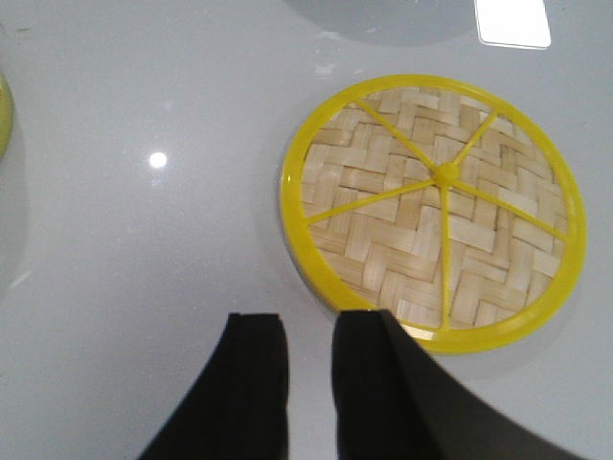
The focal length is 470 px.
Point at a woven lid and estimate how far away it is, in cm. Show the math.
Pixel: (433, 210)
Endpoints: (290, 149), (579, 271)
Size in the image = √((579 - 290)² + (271 - 149)²) = 314 px
True size ≈ 21.7 cm
Distance = focal length × true size / size in the image = 470 × 21.7 / 314 = 32.5 cm
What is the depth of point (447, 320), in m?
0.299
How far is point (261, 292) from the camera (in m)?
0.321
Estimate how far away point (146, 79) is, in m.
0.387
